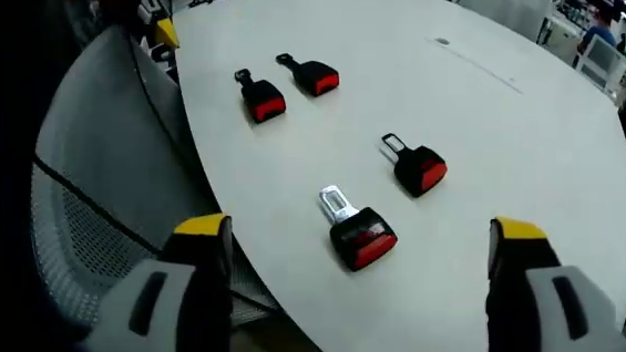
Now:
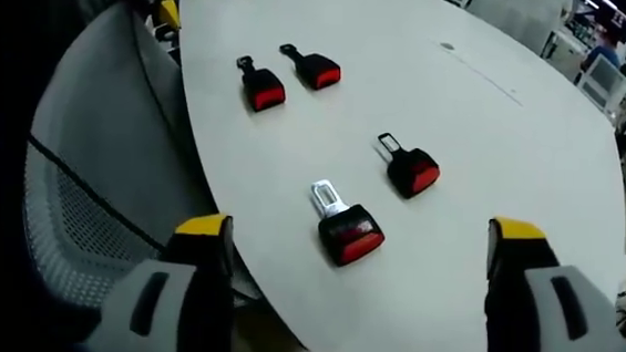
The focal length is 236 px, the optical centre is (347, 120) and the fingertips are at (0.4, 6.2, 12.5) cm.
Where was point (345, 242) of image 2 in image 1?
[358, 246]
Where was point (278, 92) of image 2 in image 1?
[278, 102]
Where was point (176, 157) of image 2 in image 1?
[183, 174]
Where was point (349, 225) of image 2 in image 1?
[360, 229]
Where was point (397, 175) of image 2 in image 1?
[404, 174]
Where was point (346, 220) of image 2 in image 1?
[357, 224]
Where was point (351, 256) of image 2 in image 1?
[365, 260]
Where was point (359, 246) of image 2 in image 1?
[372, 249]
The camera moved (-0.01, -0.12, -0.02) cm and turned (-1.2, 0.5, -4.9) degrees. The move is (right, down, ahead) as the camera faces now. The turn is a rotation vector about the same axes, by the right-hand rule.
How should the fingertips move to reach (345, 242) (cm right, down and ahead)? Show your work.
Match in image 1: (358, 246)
Lens distortion: too large to triangulate
Depth: about 18.6 cm
Right of the camera: about -0.2 cm
Down from the camera: about 10.7 cm
From the fingertips = (right, down, depth) - fingertips = (-0.2, 10.7, 18.6) - (0.4, 6.2, 12.5) = (-0.6, 4.5, 6.1) cm
Would the fingertips close on that exact spot? no
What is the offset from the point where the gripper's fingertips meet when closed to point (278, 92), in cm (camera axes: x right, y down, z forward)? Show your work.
Match in image 1: (278, 102)
Lens distortion: small
Corrected for the turn = (278, 102) rotated by (1.2, -0.5, 4.9) degrees = (278, 91)
Shift in y = 91 - 92 = -1 px, too small to triangulate
Depth: about 31.8 cm
Right of the camera: about -9.7 cm
Down from the camera: about -3.9 cm
From the fingertips = (right, down, depth) - fingertips = (-9.7, -3.9, 31.8) - (0.4, 6.2, 12.5) = (-10.1, -10.1, 19.3) cm
Would the fingertips close on that exact spot? no
